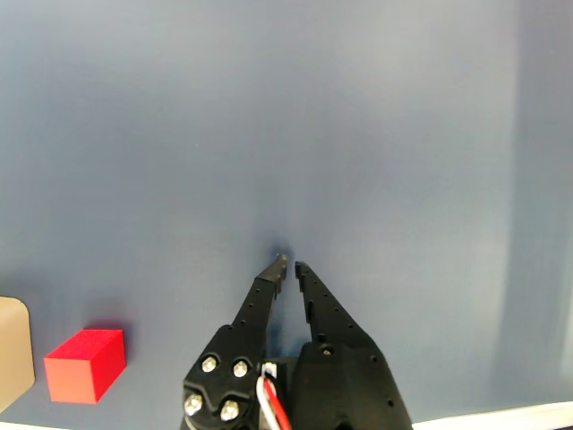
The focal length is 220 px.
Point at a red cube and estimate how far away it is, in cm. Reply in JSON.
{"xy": [84, 365], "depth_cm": 12.4}
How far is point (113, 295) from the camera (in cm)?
16.0
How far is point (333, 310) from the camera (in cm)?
10.2
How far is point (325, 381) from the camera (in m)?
0.073
